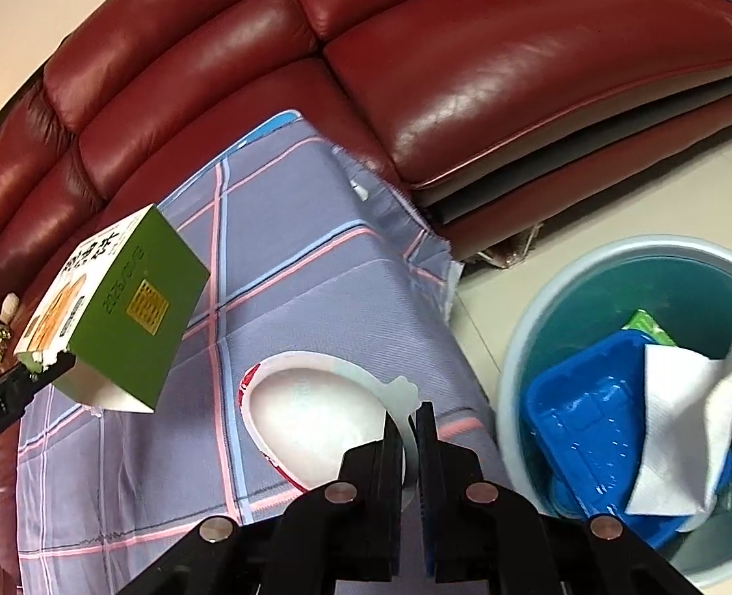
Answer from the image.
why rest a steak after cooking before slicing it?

Resting helps the meat keep more of its juices when it's cut.

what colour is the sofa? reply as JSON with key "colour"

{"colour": "dark red"}

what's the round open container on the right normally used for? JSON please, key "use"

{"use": "holding rubbish"}

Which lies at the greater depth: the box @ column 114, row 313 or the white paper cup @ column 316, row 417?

box

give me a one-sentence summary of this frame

A black gripper holds the rim of a white cup-like container over a plaid cloth, with a green box, a leather sofa and a round bin holding discarded items nearby.

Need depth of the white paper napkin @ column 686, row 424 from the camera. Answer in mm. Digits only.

197

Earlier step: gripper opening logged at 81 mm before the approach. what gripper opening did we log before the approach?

81 mm

